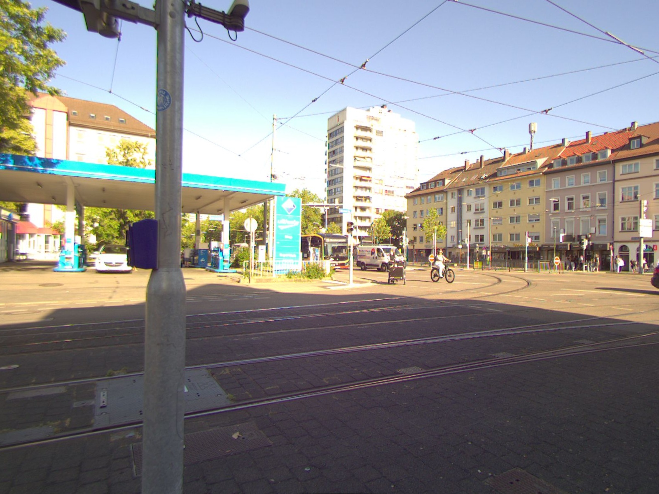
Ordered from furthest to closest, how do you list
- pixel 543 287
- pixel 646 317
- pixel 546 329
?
1. pixel 543 287
2. pixel 646 317
3. pixel 546 329

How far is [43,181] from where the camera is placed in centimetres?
2291

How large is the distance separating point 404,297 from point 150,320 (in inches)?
271

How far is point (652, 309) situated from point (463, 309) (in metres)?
4.95

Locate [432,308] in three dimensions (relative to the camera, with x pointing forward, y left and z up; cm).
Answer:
(953, -245, -141)

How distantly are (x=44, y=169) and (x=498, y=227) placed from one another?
66101 mm

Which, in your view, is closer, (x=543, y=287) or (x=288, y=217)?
(x=543, y=287)

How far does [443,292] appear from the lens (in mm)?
13202

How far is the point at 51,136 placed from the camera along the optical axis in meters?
49.8

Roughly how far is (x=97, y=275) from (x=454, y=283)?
616 inches

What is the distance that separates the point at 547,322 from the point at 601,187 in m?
58.4

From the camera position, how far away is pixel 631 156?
169ft

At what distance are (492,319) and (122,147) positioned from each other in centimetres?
5585

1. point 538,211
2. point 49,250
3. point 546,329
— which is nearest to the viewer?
point 546,329

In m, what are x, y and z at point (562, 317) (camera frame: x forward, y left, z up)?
(8.54, -5.00, -1.46)

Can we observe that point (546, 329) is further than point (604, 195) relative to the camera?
No

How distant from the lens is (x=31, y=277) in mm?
16529

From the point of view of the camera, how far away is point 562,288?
15111 millimetres

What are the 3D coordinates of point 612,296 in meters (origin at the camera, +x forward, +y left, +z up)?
(12.97, -9.28, -1.55)

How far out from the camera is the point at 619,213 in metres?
53.1

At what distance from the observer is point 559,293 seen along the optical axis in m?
13.5

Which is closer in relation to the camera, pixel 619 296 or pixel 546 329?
pixel 546 329

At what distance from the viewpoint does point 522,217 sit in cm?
6549
